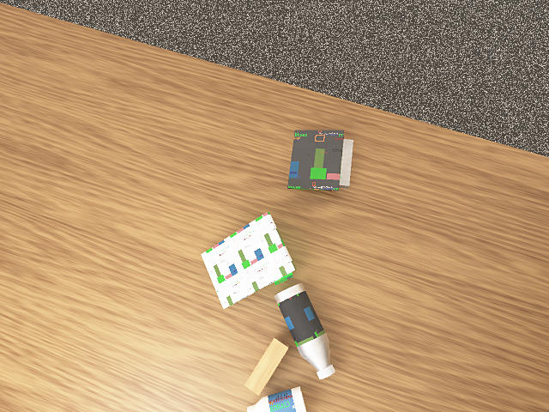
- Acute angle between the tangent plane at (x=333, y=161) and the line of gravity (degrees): 78
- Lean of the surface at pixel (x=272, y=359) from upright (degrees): 90
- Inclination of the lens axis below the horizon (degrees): 74
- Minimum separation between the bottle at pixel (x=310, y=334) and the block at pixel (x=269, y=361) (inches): 0.5
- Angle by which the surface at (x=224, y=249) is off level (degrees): 29
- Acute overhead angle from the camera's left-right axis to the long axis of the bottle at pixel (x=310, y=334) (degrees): 65
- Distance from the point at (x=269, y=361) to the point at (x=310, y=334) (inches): 3.2
